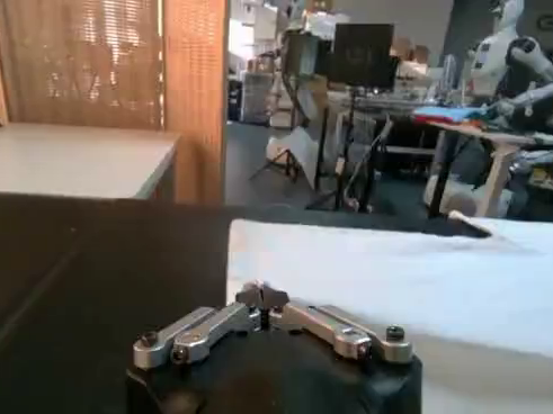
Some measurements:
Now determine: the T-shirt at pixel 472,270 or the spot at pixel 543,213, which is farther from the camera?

The spot at pixel 543,213.

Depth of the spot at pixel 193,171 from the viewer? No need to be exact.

110 cm.

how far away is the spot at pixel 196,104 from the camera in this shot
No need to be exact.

103 cm.

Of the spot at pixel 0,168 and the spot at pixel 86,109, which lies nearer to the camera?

The spot at pixel 0,168.

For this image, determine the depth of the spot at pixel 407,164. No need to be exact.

422 cm.

